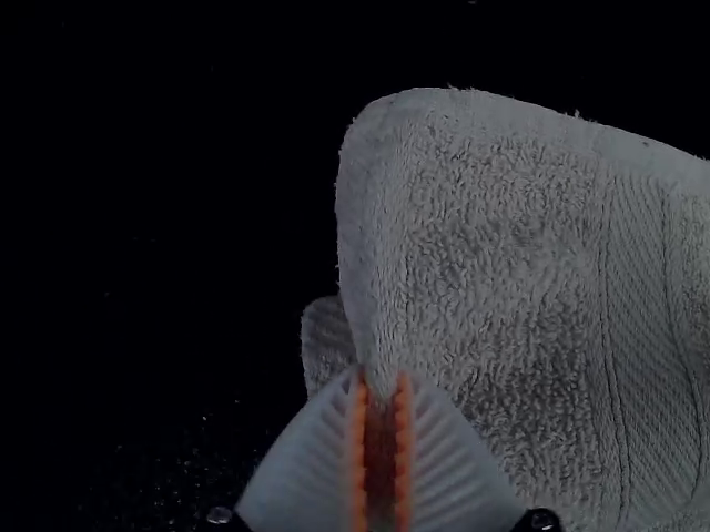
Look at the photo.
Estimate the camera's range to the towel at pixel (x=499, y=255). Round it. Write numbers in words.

Fifteen centimetres.

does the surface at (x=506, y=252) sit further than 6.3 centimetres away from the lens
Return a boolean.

True

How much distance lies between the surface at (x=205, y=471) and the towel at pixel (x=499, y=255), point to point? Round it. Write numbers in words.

Ten centimetres.

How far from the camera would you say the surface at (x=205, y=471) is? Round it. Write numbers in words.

Fifteen centimetres.

